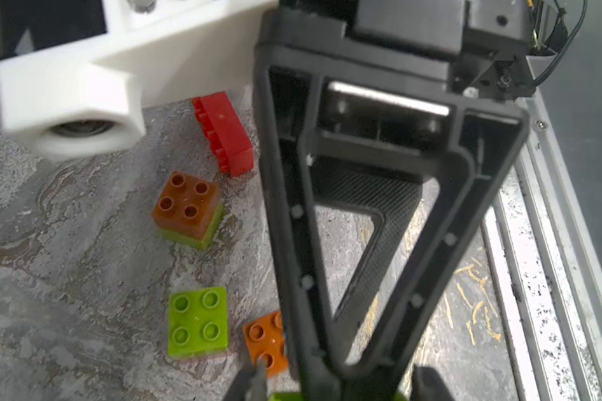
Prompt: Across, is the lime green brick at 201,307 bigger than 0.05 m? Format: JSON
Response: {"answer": false}

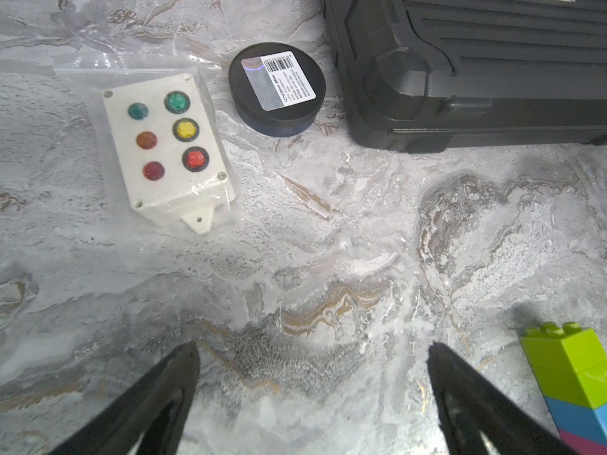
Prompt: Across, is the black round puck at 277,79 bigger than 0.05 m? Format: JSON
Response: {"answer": true}

